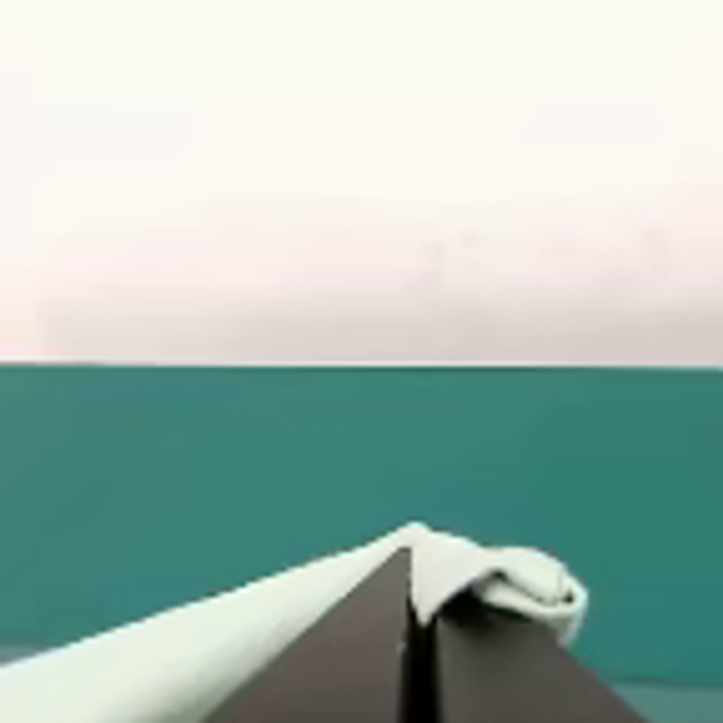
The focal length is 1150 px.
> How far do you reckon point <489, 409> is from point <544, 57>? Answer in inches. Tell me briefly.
Point <489, 409> and point <544, 57> are 9.4 inches apart.
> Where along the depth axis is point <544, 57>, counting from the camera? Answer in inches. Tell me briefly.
Point <544, 57> sits 30.7 inches from the camera.
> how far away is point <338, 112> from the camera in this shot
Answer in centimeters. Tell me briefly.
The distance between the lens and point <338, 112> is 81.6 centimeters.
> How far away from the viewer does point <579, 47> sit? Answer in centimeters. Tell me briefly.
Point <579, 47> appears at a camera distance of 77.2 centimeters.
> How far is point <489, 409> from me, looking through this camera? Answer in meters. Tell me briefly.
Point <489, 409> is at a depth of 0.746 meters.
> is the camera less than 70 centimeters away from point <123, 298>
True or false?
False.
